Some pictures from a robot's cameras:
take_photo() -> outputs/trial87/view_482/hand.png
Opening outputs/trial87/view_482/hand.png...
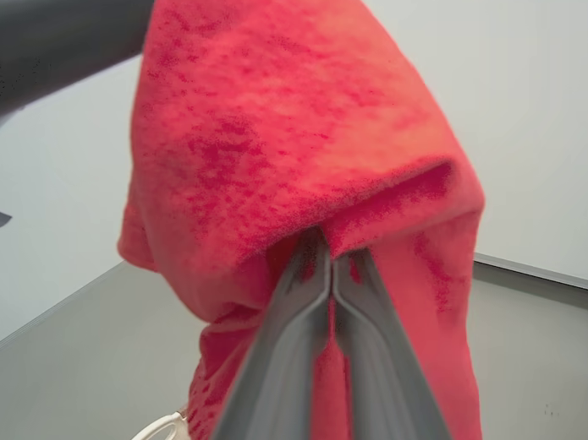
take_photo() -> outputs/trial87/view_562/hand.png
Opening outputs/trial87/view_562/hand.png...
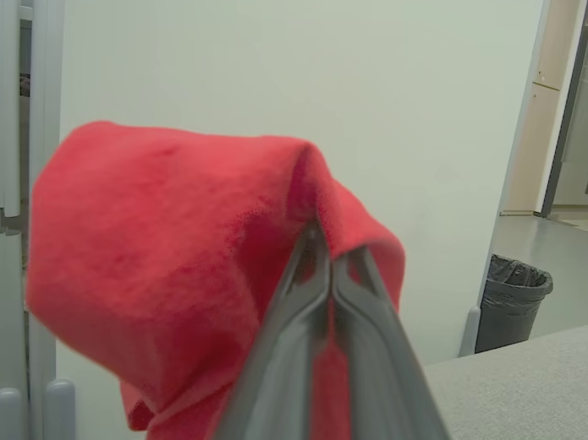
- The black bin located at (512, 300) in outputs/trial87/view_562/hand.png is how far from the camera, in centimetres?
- 109.2 cm
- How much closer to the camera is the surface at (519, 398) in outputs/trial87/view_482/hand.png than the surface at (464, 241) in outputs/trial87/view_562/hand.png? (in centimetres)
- 38.6 cm
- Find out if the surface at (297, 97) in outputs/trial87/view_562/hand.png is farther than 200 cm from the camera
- no
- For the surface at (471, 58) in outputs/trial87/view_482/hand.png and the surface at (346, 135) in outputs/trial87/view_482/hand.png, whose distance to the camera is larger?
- the surface at (471, 58) in outputs/trial87/view_482/hand.png
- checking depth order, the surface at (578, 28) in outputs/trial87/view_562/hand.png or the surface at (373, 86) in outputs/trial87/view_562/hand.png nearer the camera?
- the surface at (373, 86) in outputs/trial87/view_562/hand.png
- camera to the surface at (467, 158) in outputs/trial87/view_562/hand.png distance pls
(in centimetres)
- 94.3 cm
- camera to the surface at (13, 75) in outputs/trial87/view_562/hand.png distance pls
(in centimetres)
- 53.1 cm
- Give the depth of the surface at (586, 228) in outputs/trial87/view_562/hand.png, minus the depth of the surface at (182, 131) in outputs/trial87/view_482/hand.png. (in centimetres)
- 340.9 cm
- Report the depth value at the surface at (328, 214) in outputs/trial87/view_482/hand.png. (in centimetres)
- 9.1 cm
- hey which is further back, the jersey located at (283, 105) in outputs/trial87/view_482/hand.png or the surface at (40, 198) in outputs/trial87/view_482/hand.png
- the surface at (40, 198) in outputs/trial87/view_482/hand.png
